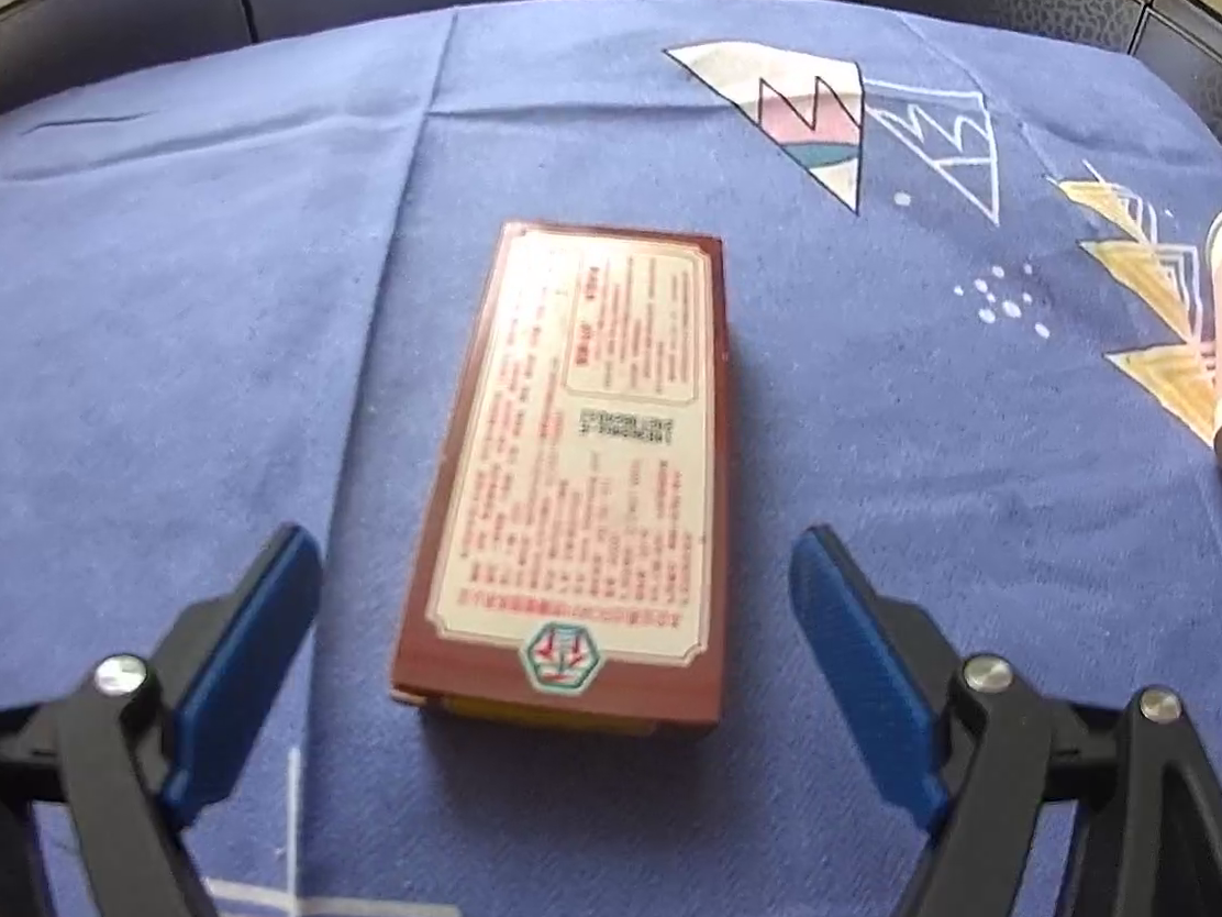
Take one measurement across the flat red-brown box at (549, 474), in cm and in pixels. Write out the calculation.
Real span ≈ 5.7 cm
Endpoints: (439, 466), (726, 487)
Span in pixels = sqrt((726 - 439)^2 + (487 - 466)^2) = 288 px
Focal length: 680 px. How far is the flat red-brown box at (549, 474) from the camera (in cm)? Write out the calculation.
Depth = focal length * real span / span in pixels = 680 * 5.7 / 288 = 13.5 cm
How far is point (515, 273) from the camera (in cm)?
16.4
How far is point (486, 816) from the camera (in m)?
0.112
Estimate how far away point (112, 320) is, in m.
0.194
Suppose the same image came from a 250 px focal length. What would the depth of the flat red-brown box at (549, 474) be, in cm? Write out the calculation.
Depth = focal length * real span / span in pixels = 250 * 5.7 / 288 = 4.9 cm
